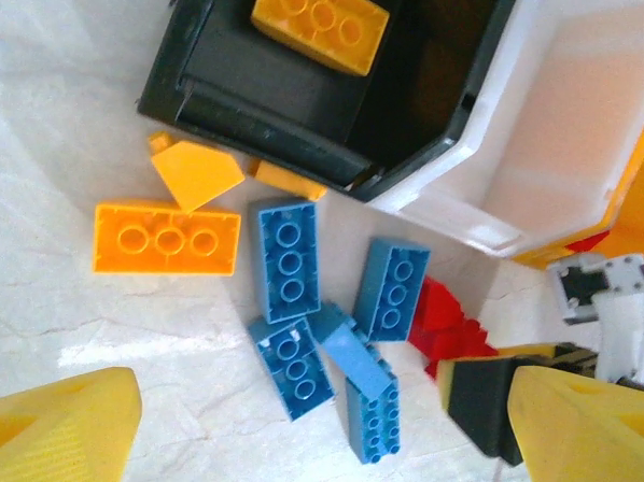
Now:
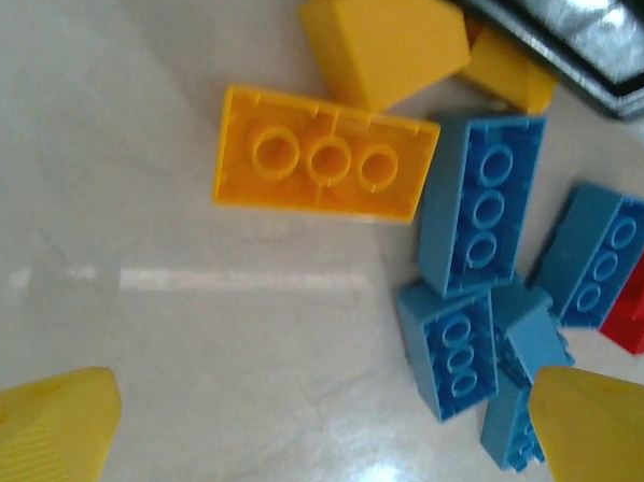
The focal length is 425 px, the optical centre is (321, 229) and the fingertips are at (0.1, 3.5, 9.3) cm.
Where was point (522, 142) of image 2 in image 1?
[305, 218]
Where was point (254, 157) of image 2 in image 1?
[119, 242]
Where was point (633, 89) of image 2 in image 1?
[361, 182]
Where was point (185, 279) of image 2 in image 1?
[85, 325]
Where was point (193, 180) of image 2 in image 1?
[86, 258]
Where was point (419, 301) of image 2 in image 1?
[257, 329]
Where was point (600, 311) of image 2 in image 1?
[403, 327]
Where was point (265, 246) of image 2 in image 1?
[143, 298]
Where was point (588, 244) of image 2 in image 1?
[378, 280]
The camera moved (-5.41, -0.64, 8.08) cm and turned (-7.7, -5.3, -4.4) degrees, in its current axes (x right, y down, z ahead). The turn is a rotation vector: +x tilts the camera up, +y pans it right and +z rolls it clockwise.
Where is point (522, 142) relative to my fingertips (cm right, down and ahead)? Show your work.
Match in image 1: (305, 218)
Lens distortion: small
With the camera's turn undone = (305, 218) rotated by (7.7, 5.3, 4.4) degrees = (348, 161)
Disparity in x = 348 − 522 = -174 px
Pixels from centre = 348 − 321 = 27 px
Depth = (focal length × move right − pixels from centre × move ahead) ÷ disparity = (425 × (-5.41) − 27 × 8.08) ÷ (-174) = (-2299.25 − 218.16) ÷ (-174) = -2517.41 ÷ (-174) = 14.5 cm
Right of the camera = (x − centre x) × depth ÷ focal length = (522 − 321) × 14.5 ÷ 425 = 6.9 cm
Down from the camera = (y − centre y) × depth ÷ focal length = (142 − 229) × 14.5 ÷ 425 = -3.0 cm
From the fingertips = (right, down, depth) − fingertips = (6.9, -3.0, 14.5) − (0.1, 3.5, 9.3) = (6.8, -6.5, 5.2) cm
If I closed now, would that point be between the fingertips? no
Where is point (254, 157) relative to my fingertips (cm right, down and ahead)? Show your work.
Match in image 1: (119, 242)
Lens distortion: small
With the camera's turn undone = (119, 242) rotated by (7.7, 5.3, 4.4) degrees = (166, 172)
Disparity in x = 166 − 254 = -88 px
Pixels from centre = 166 − 321 = -155 px
Depth = (focal length × move right − pixels from centre × move ahead) ÷ disparity = (425 × (-5.41) − (-155) × 8.08) ÷ (-88) = (-2299.25 − (-1252.4)) ÷ (-88) = -1046.85 ÷ (-88) = 11.9 cm
Right of the camera = (x − centre x) × depth ÷ focal length = (254 − 321) × 11.9 ÷ 425 = -1.9 cm
Down from the camera = (y − centre y) × depth ÷ focal length = (157 − 229) × 11.9 ÷ 425 = -2.0 cm
From the fingertips = (right, down, depth) − fingertips = (-1.9, -2.0, 11.9) − (0.1, 3.5, 9.3) = (-2.0, -5.5, 2.6) cm
If I closed now, would that point be between the fingertips? no
